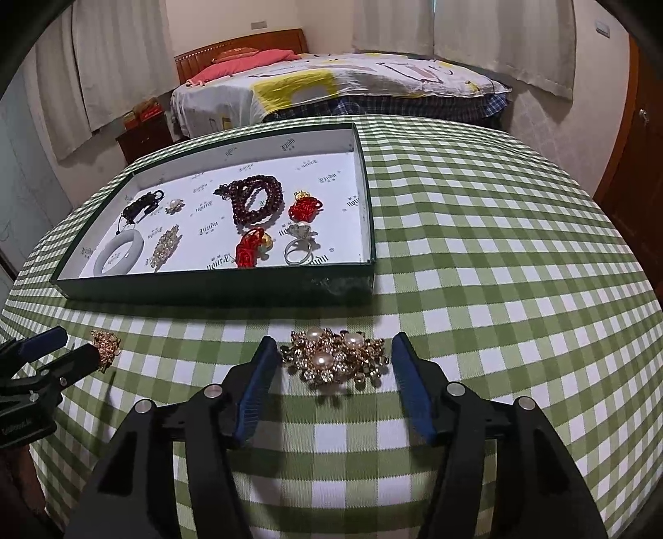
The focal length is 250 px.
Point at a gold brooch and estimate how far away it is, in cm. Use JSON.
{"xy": [335, 360], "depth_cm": 11.3}
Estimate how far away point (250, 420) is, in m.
0.072
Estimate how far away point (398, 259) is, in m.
0.161
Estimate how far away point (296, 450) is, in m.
0.095
